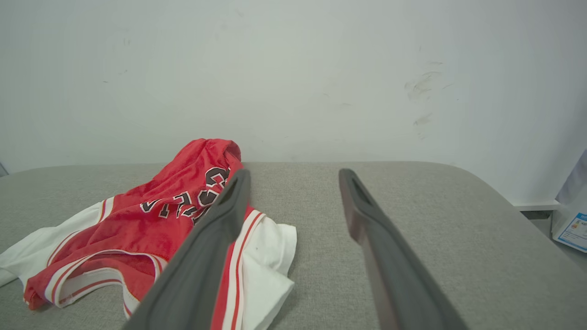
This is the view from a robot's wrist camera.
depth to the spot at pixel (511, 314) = 20 cm
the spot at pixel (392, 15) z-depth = 49 cm
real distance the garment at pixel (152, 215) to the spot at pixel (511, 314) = 42 cm
